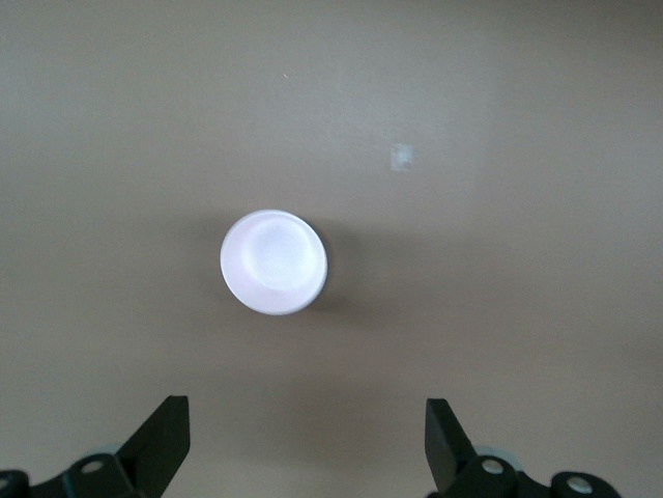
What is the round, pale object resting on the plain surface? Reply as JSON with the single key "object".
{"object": "bowl"}
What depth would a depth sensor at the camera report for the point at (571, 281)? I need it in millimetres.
502 millimeters
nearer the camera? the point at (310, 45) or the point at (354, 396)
the point at (310, 45)
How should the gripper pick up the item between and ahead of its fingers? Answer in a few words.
Grip gently by the rim
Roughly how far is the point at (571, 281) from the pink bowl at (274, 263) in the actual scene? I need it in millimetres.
374 millimeters
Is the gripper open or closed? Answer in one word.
Open
